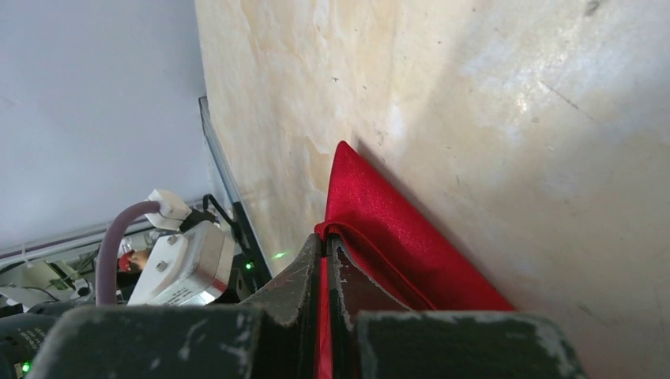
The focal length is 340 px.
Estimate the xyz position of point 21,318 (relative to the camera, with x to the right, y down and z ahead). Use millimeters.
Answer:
(-170, 69, 183)

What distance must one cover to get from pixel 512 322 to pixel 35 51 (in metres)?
0.57

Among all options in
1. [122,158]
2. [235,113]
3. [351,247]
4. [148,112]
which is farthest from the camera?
[122,158]

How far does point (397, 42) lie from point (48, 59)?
0.51m

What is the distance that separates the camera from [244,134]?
34.4cm

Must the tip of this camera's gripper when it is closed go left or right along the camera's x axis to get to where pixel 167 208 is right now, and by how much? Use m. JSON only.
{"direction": "left", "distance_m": 0.089}

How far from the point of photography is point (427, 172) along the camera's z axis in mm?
111

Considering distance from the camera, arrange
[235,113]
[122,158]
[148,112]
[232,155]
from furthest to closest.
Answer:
[122,158], [148,112], [232,155], [235,113]

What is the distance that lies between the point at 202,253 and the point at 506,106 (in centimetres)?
15.4

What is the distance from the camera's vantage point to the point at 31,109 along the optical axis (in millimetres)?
458

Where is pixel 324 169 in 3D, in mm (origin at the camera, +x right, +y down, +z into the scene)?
(-6, -12, 187)

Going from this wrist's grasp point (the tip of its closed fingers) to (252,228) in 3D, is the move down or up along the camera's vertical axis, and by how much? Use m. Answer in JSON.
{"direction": "down", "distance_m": 0.028}

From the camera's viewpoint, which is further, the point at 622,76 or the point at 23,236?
the point at 23,236

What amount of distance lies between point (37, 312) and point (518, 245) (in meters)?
0.27

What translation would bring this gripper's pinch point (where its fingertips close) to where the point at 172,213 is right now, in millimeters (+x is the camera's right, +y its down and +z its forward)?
(-87, -8, 42)

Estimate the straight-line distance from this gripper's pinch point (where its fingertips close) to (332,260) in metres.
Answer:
0.04

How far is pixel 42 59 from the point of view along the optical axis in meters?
0.42

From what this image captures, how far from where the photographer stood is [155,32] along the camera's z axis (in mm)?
454

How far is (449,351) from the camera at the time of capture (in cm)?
3.1

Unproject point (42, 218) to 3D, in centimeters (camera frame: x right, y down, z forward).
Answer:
(-52.9, 4.8, 60.9)

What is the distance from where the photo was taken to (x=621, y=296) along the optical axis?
6.8 cm

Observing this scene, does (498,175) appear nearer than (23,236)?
Yes

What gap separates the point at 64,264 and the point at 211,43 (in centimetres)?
61.1

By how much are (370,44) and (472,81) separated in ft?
0.15

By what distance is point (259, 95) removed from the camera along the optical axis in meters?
0.26

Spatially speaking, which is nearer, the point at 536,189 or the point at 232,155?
the point at 536,189

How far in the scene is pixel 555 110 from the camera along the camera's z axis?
7.0 cm
